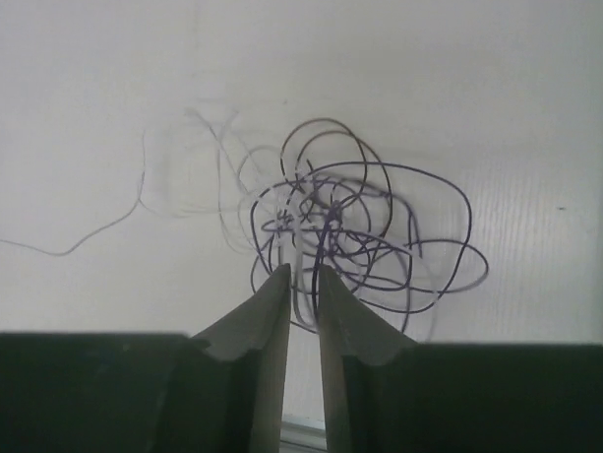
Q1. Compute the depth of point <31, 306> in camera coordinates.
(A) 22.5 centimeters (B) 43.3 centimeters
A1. (B) 43.3 centimeters

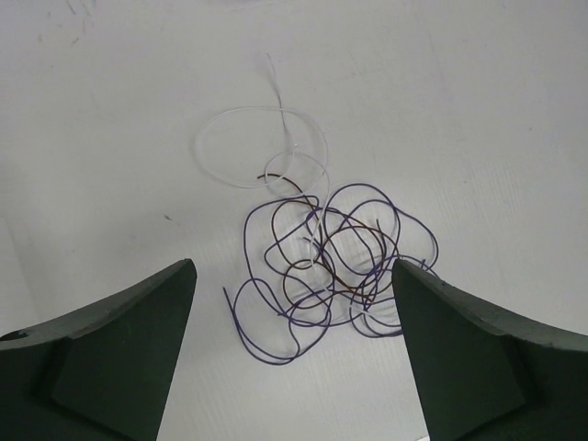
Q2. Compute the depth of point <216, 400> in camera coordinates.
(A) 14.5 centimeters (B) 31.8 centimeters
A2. (B) 31.8 centimeters

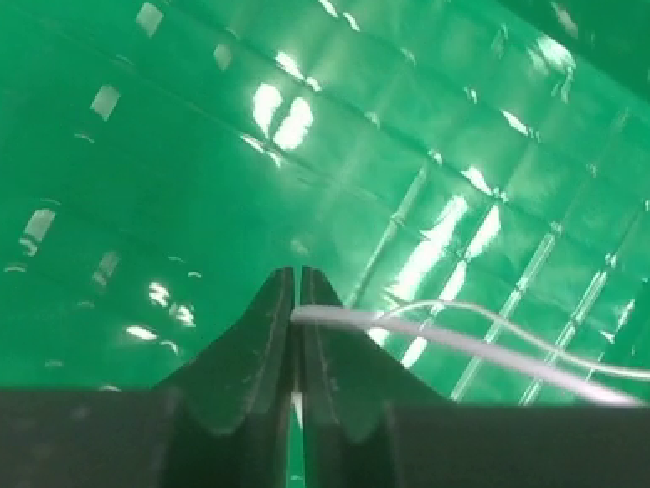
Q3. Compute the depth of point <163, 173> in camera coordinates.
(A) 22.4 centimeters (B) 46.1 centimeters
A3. (A) 22.4 centimeters

